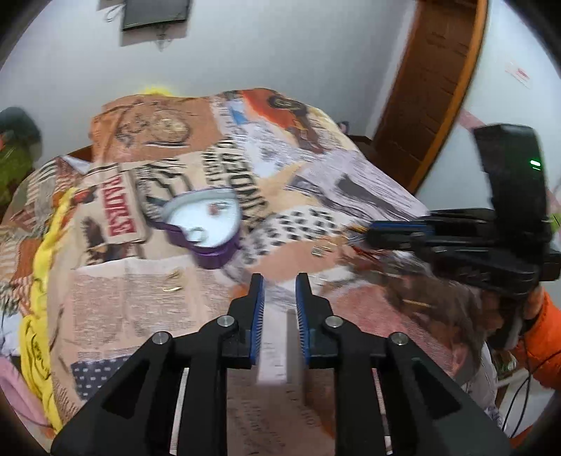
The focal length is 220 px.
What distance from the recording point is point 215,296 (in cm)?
19.7

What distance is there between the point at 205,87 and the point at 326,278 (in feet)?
4.729

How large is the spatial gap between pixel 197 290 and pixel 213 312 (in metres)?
0.029

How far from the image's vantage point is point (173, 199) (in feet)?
0.801

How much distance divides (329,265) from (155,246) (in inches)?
7.81

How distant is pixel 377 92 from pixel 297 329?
7.763 feet

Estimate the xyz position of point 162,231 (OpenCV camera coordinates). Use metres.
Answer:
(-0.151, 0.007, 0.245)

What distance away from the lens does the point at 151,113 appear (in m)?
0.454

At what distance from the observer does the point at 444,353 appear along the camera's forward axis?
0.371ft

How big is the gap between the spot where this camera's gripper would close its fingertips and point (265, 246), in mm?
86

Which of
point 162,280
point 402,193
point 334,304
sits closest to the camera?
point 334,304

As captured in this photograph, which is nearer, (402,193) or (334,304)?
(334,304)

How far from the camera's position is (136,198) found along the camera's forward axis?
0.258m

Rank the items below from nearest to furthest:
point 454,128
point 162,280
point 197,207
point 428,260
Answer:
1. point 428,260
2. point 162,280
3. point 197,207
4. point 454,128

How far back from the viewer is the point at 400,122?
1697 millimetres

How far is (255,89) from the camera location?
0.733 m

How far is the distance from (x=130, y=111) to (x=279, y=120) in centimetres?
46.3

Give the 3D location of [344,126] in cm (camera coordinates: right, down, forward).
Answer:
(51.6, -80.6, 156.8)

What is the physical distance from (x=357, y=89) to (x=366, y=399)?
7.191 ft

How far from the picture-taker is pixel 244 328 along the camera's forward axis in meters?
0.076

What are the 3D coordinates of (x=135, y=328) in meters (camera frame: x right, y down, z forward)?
(-0.136, 0.095, 0.150)

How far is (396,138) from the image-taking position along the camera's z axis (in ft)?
5.882

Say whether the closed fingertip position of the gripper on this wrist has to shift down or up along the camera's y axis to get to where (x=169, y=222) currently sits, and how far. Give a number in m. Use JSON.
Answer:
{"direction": "up", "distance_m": 0.039}

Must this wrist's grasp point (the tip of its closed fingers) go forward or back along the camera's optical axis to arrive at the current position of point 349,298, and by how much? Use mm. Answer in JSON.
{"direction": "forward", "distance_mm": 42}

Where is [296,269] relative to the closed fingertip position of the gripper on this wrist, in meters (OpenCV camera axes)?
(0.014, 0.005, 0.065)

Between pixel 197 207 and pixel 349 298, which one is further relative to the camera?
pixel 197 207

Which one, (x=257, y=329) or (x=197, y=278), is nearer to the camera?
(x=257, y=329)
